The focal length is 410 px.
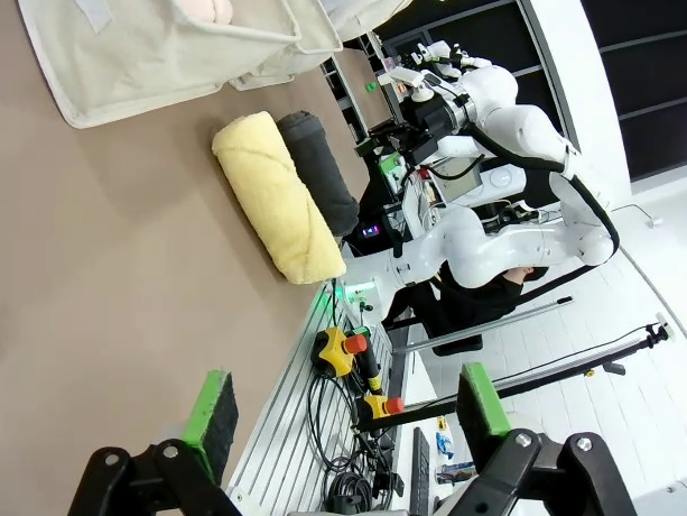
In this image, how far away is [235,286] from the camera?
415 mm

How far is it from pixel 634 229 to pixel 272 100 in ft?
13.280

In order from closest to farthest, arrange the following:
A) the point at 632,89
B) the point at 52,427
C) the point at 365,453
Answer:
the point at 52,427, the point at 365,453, the point at 632,89

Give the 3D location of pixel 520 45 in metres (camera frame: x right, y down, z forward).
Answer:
(1.872, -2.250, 3.615)

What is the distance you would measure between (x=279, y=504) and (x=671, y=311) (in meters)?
3.178

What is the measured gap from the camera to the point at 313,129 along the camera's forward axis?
592 millimetres

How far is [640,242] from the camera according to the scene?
3.154m

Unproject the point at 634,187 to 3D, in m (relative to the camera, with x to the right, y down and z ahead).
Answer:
(3.318, -0.810, 3.752)

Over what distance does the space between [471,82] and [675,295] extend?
3051mm

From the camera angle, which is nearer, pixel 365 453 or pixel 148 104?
pixel 148 104

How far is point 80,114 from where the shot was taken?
0.265 meters

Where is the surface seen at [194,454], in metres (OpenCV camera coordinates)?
(-0.039, 0.052, 0.094)

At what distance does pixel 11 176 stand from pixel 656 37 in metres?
5.088

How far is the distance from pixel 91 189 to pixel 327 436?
648 millimetres

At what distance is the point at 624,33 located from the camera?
10.074ft

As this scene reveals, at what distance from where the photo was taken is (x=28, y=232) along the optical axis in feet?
0.696

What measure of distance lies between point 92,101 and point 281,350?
328 mm

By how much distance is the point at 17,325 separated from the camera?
0.188m

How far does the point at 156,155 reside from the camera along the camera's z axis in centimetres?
35.6

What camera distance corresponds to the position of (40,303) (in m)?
0.209

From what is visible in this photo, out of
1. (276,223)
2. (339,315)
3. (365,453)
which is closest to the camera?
(276,223)

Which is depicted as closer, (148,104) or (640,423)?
(148,104)

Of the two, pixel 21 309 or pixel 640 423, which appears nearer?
pixel 21 309
